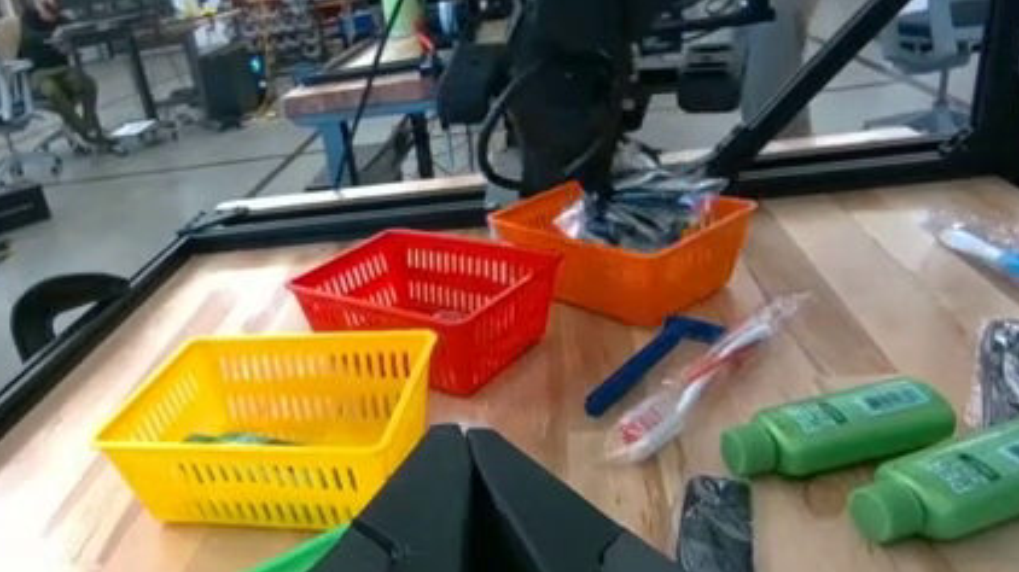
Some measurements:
[request] In the real world, how wide is the green Pert bottle at column 851, row 428?
[A] 6.5 cm
[B] 12.6 cm
[C] 1.7 cm
[D] 3.3 cm
[reply] [D] 3.3 cm
[request] I'm curious how long the green Pert bottle at column 851, row 428 is.
[A] 10.0 cm
[B] 15.8 cm
[reply] [A] 10.0 cm
